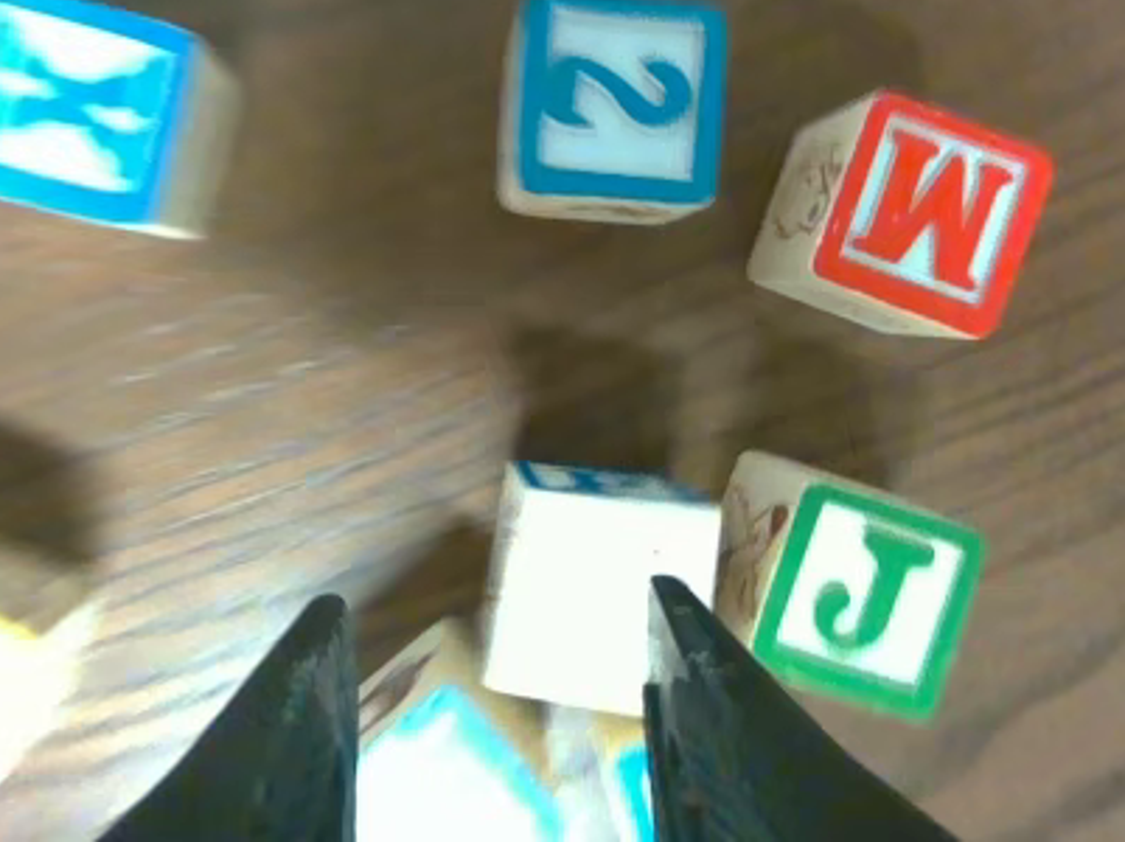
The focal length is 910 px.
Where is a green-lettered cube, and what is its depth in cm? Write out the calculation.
Location: (851, 565)
Opposite edges: (804, 686), (869, 489)
Span in the image = √((869 − 804)² + (686 − 489)²) = 207 px
Physical span ≈ 3.1 cm
Depth = focal length × physical span ÷ span in the image = 910 × 3.1 ÷ 207 = 13.6 cm
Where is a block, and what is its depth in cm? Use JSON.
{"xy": [913, 192], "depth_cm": 13.5}
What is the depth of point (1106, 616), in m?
0.169
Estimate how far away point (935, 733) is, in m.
0.168
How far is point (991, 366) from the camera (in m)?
0.167
